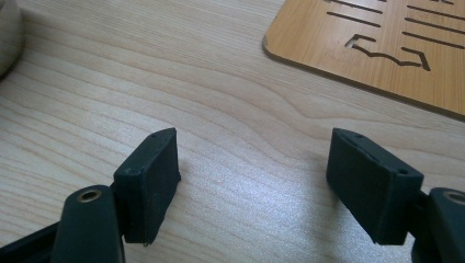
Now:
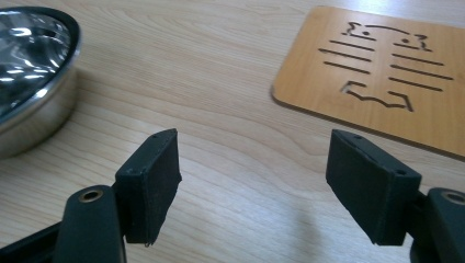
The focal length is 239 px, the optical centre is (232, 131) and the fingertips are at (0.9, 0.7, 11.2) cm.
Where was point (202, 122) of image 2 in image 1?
[178, 77]
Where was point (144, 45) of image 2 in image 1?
out of view
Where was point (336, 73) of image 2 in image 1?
[340, 26]
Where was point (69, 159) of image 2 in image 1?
[10, 117]
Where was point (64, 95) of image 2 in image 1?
[6, 40]
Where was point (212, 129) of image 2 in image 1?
[190, 86]
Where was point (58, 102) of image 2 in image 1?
out of view
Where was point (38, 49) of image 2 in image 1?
out of view
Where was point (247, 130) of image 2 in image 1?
[232, 88]
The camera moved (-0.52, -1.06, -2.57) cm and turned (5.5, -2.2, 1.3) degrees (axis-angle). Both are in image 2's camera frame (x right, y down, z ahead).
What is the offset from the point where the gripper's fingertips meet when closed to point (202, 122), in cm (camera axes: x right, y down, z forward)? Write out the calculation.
Same point in image 1: (178, 77)
Lens distortion: small
With the camera's turn undone = (178, 77) rotated by (-5.5, 2.2, -1.3) degrees = (187, 102)
Shift in y = 102 - 122 = -20 px
Pixels from centre = 102 - 131 = -29 px
Depth = (focal length * move down - pixels from centre * move ahead) / shift = (239 * (-1.06) - (-29) * (-2.57)) / (-20) = (-253.34 - 74.53) / (-20) = -327.87 / (-20) = 16.4 cm
Right of the camera = (x - centre x) * depth / focal length = (202 - 232) * 16.4 / 239 = -2.1 cm
Down from the camera = (y - centre y) * depth / focal length = (122 - 131) * 16.4 / 239 = -0.6 cm
From the fingertips = (right, down, depth) - fingertips = (-2.1, -0.6, 16.4) - (0.9, 0.7, 11.2) = (-3.0, -1.3, 5.2) cm
If I closed now, would that point be between the fingertips? no
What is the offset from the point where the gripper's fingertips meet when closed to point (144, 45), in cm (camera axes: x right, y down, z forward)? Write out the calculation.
Same point in image 1: out of view, so can't triangulate
Depth ~ 22.0 cm
Right of the camera = (x - centre x) * depth / focal length = (144 - 232) * 22.0 / 239 = -8.1 cm
Down from the camera = (y - centre y) * depth / focal length = (45 - 131) * 22.0 / 239 = -7.9 cm
From the fingertips = (right, down, depth) - fingertips = (-8.1, -7.9, 22.0) - (0.9, 0.7, 11.2) = (-9.0, -8.6, 10.8) cm
If I closed now, would that point be between the fingertips? no
